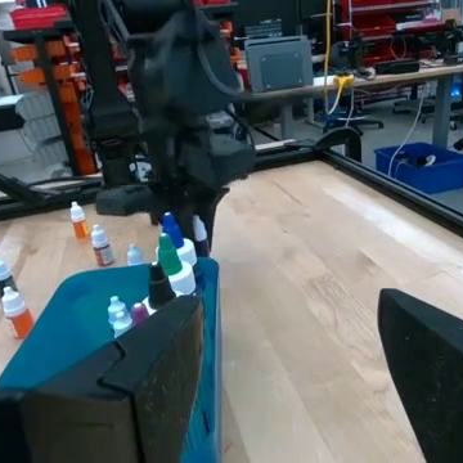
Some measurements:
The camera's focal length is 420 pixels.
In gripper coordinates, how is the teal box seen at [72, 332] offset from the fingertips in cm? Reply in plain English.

15.1 centimetres left, 12.8 centimetres down and 17.5 centimetres forward, relative to the hand.

